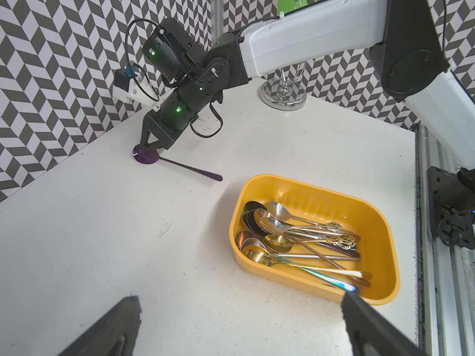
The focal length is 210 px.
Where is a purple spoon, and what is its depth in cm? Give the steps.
Position in the image: (147, 157)
Endpoints: (132, 151), (222, 178)
Apparent size = sqrt((222 - 132)**2 + (178 - 151)**2) = 94 px
True size ~ 21.3 cm
Depth = focal length * true size / apparent size = 210 * 21.3 / 94 = 47.6 cm
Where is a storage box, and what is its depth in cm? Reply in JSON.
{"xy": [316, 203], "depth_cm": 39.4}
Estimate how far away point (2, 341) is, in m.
0.275
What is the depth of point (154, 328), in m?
0.289
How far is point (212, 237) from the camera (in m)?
0.374
